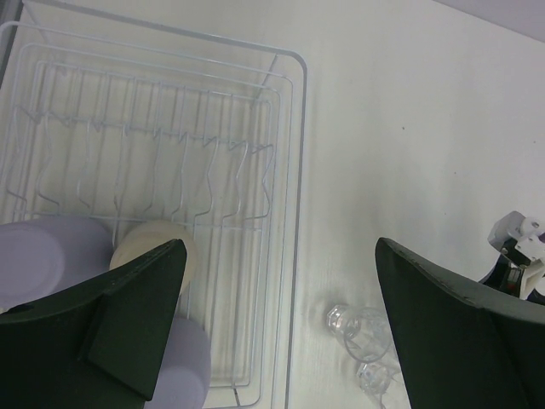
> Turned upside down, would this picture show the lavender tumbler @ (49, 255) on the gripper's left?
no
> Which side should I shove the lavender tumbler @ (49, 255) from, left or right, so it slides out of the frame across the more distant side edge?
left
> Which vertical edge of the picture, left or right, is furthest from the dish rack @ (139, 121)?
right
